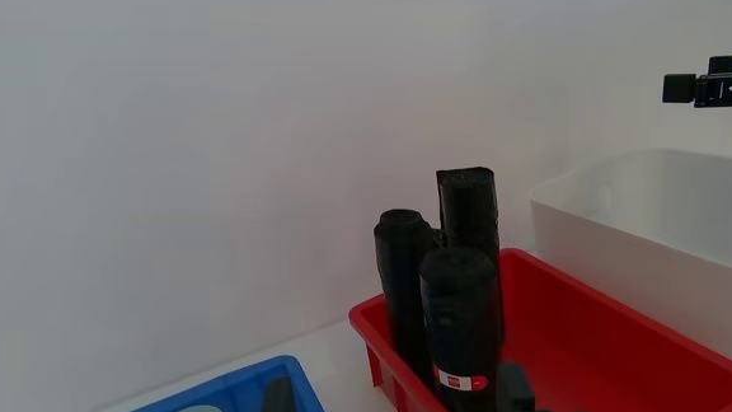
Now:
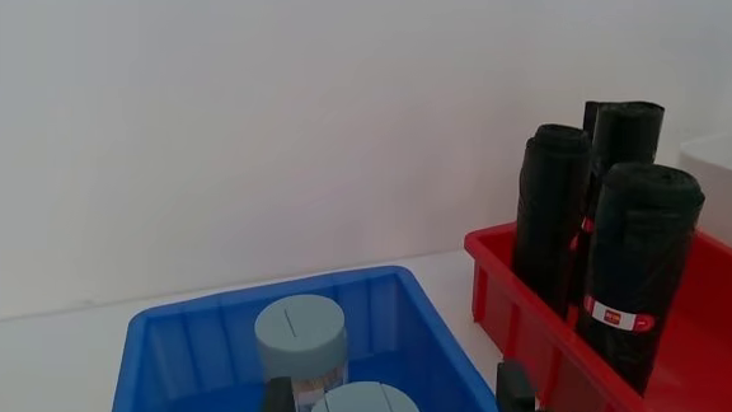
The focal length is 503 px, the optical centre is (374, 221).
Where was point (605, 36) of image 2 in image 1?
[454, 103]
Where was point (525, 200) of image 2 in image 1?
[385, 278]
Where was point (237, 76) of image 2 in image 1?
[116, 204]
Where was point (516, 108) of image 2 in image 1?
[388, 179]
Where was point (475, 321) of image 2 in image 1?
[375, 385]
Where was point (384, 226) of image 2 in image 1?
[287, 307]
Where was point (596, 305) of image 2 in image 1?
[440, 373]
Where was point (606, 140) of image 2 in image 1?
[452, 209]
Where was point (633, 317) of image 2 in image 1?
[469, 379]
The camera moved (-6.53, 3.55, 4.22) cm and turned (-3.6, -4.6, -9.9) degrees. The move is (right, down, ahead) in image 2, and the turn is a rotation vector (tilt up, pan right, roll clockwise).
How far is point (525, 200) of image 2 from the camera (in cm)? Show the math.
Same point in image 1: (385, 278)
Lens distortion: small
With the camera's turn undone = (385, 278) rotated by (3.6, 4.6, 9.9) degrees = (418, 251)
Disparity in x = 418 - 525 = -107 px
Pixels from centre = 418 - 374 = 44 px
Depth = (focal length * move right - pixels from centre * move ahead) / disparity = (503 * (-6.53) - 44 * 4.22) / (-107) = (-3284.59 - 185.68) / (-107) = -3470.27 / (-107) = 32.4 cm
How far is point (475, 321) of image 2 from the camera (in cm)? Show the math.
Same point in image 1: (375, 385)
Lens distortion: small
With the camera's turn undone = (375, 385) rotated by (3.6, 4.6, 9.9) degrees = (390, 352)
Disparity in x = 390 - 475 = -85 px
Pixels from centre = 390 - 374 = 16 px
Depth = (focal length * move right - pixels from centre * move ahead) / disparity = (503 * (-6.53) - 16 * 4.22) / (-85) = (-3284.59 - 67.52) / (-85) = -3352.11 / (-85) = 39.4 cm
